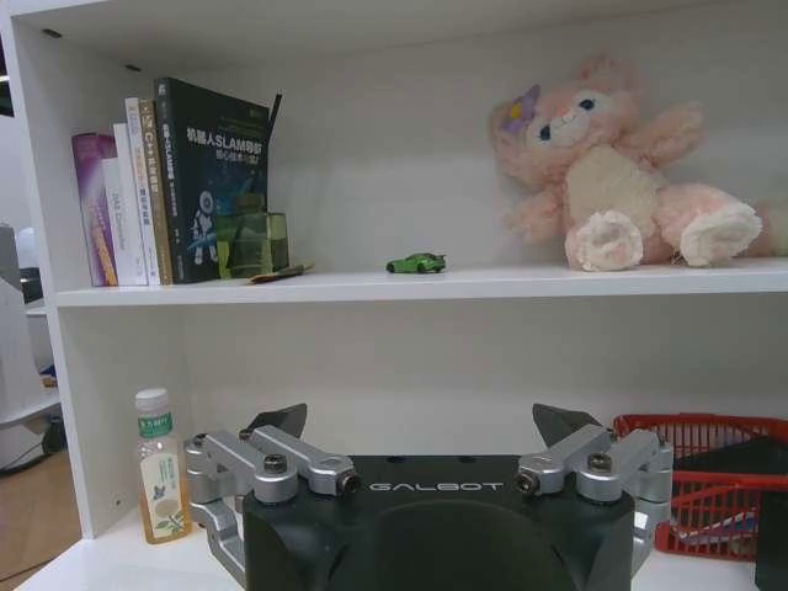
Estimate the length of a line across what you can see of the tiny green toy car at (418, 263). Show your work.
Actual size ≈ 7.8 cm
Edge pixels: (387, 263), (446, 263)
Size in pixels = 446 − 387 = 59 px
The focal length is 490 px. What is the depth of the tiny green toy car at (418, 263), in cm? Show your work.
Depth = focal length × actual size ÷ size in pixels = 490 × 7.8 ÷ 59 = 64.8 cm
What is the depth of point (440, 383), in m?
0.78
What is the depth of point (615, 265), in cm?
51.6
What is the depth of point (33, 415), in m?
2.53
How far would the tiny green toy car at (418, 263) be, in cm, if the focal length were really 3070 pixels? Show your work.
Depth = focal length × actual size ÷ size in pixels = 3070 × 7.8 ÷ 59 = 405.9 cm
